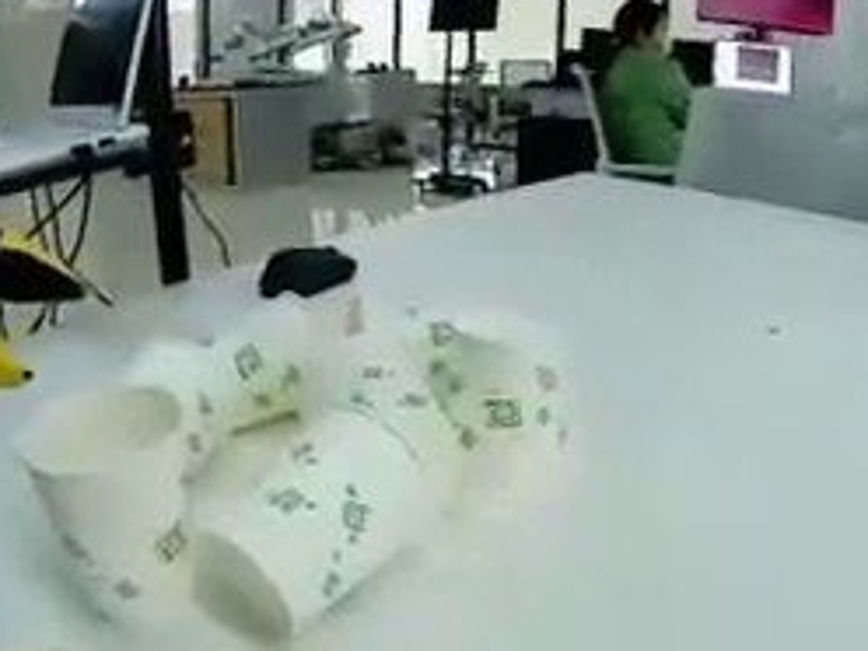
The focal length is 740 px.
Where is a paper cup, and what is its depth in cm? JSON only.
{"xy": [344, 495], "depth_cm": 27.7}
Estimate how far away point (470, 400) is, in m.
0.357
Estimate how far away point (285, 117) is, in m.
4.736
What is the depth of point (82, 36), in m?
0.681
